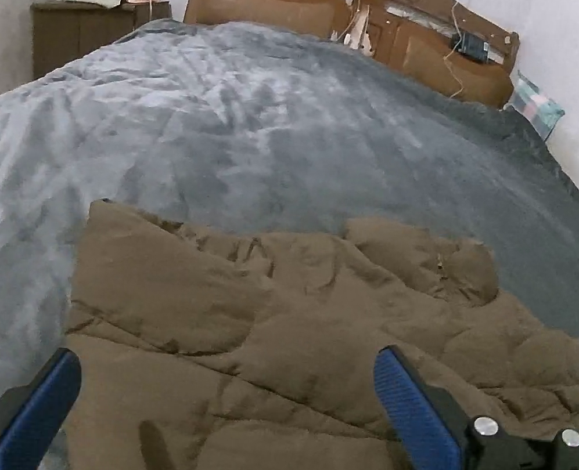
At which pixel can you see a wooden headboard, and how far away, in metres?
(342,8), 1.478 metres

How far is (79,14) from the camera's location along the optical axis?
47.41 inches

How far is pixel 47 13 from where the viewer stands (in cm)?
117.6

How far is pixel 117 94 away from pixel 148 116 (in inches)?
4.65

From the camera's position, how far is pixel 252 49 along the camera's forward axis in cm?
113.0

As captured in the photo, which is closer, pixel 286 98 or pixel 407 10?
pixel 286 98

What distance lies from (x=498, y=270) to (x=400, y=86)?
1030 millimetres

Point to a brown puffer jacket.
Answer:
(283, 375)

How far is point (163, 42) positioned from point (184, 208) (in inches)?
36.51

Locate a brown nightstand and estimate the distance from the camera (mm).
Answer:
(86, 26), 1244 mm

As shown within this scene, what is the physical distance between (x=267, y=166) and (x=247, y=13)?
1327 mm

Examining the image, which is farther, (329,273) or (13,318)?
(329,273)

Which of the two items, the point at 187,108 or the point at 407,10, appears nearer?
the point at 187,108

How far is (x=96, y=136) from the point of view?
43.7cm

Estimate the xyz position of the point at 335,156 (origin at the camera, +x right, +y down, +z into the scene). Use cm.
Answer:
(8.7, -14.1, 63.5)

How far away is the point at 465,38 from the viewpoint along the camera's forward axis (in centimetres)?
150.9

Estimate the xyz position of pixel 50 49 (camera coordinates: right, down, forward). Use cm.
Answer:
(-112.8, -95.9, 129.2)

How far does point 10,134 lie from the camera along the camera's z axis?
0.391 metres

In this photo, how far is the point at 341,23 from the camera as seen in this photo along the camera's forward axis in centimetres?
149.7

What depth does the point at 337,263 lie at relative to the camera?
33.7cm

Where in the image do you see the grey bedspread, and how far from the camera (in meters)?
(166, 144), 0.471 meters
